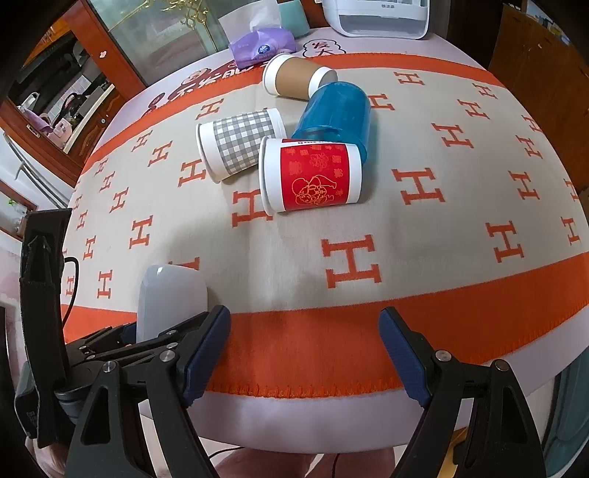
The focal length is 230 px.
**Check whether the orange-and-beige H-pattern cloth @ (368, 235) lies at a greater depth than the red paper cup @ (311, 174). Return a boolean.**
true

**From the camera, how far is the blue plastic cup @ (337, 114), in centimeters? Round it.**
I'd say 18 cm.

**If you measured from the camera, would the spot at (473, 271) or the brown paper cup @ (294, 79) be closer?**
Should be the spot at (473, 271).

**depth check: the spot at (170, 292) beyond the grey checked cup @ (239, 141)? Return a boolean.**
false

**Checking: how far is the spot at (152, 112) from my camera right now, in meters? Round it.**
The camera is 0.39 m from the spot at (152, 112).

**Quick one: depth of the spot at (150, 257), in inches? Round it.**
Maybe 10 in.

